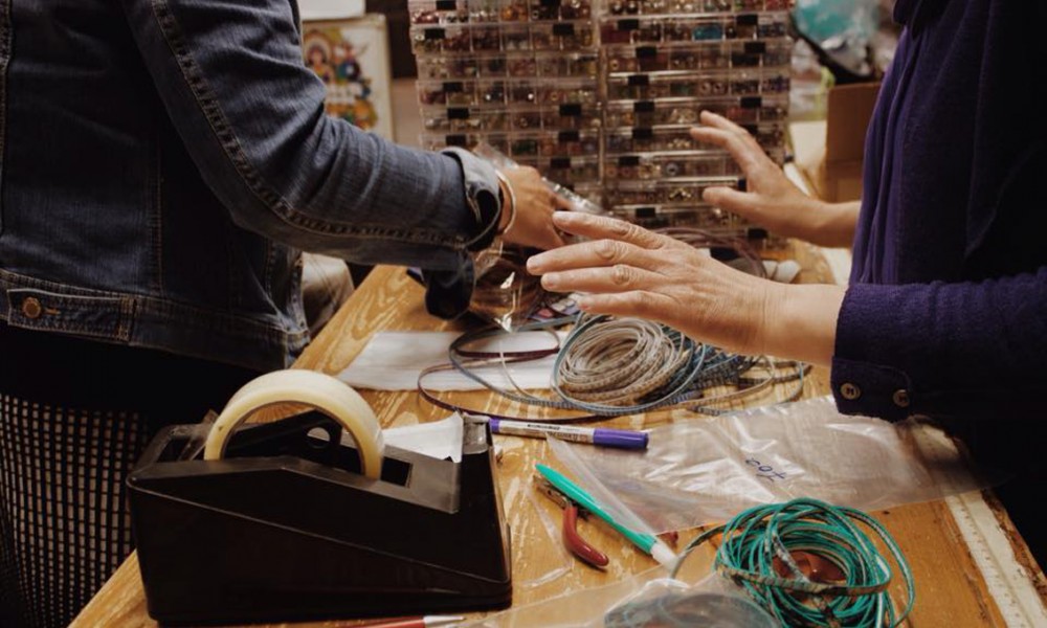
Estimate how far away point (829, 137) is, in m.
1.859
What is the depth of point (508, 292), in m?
1.299
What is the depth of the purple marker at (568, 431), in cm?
94.2
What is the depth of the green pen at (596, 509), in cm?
78.8
